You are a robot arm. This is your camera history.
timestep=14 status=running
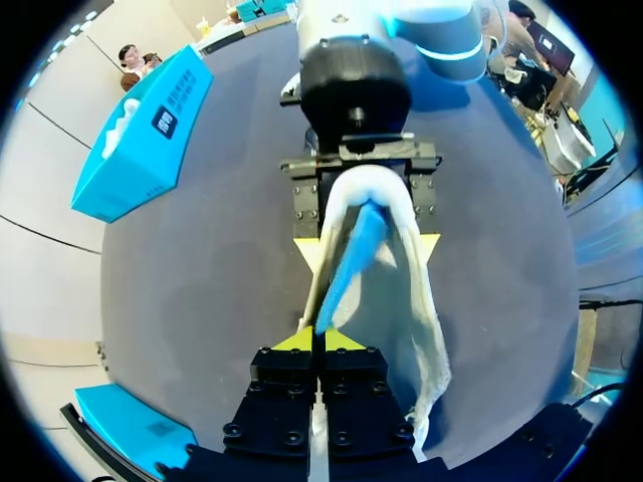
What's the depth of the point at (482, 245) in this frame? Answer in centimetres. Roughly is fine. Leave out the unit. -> 19
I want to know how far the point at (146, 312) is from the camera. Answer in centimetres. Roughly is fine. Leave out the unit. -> 25
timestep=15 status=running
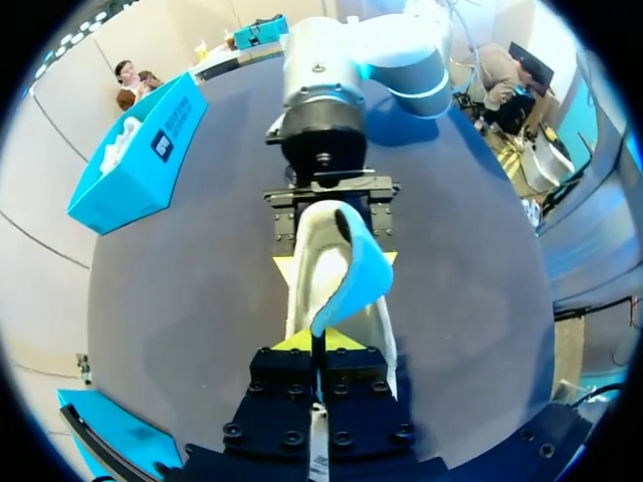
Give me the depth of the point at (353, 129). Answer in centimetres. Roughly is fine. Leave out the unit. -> 13
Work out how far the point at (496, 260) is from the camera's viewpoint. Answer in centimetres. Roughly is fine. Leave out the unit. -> 22
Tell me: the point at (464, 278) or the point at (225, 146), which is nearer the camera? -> point at (464, 278)
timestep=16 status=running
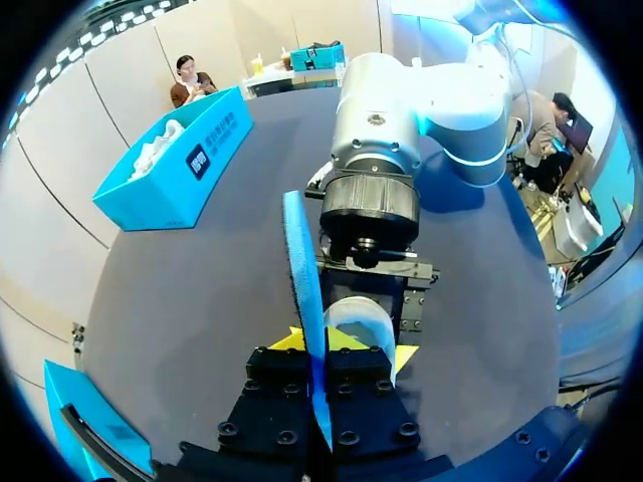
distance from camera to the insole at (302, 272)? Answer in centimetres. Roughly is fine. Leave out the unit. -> 8
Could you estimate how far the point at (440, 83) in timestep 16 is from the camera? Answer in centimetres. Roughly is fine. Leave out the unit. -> 15
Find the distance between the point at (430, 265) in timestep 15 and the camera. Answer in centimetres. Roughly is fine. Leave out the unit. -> 23
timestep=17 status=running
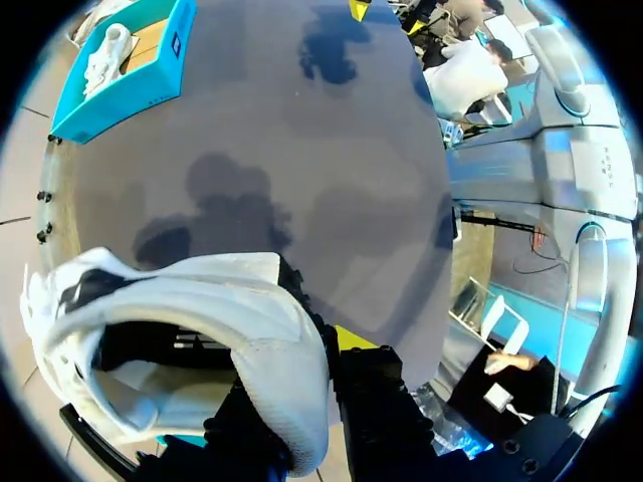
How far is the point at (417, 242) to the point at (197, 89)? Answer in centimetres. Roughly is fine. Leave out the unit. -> 62
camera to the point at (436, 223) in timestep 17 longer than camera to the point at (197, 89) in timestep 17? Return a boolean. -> True
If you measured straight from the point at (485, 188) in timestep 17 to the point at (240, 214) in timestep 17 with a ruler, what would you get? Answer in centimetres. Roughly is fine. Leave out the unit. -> 85
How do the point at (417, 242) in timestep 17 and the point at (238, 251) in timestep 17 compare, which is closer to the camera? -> point at (238, 251) in timestep 17
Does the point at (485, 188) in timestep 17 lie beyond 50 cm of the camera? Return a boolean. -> True
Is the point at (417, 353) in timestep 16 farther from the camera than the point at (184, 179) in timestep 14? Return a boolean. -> False
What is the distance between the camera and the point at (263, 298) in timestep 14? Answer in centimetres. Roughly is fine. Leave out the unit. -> 22
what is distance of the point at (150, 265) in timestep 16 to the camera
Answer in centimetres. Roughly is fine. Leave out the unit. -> 31
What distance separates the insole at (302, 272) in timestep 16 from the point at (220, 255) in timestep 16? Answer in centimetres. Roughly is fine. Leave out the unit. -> 26
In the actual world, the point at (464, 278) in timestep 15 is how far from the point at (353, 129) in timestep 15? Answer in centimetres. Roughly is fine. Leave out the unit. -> 22
